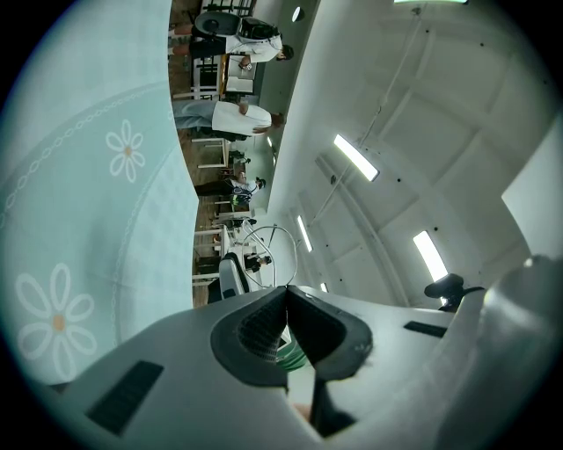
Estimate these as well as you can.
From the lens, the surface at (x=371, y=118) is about 85.9 inches away.
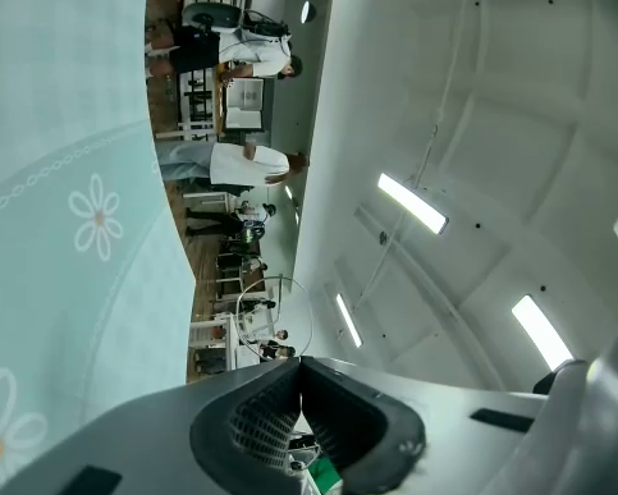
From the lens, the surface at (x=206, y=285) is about 140.7 inches away.
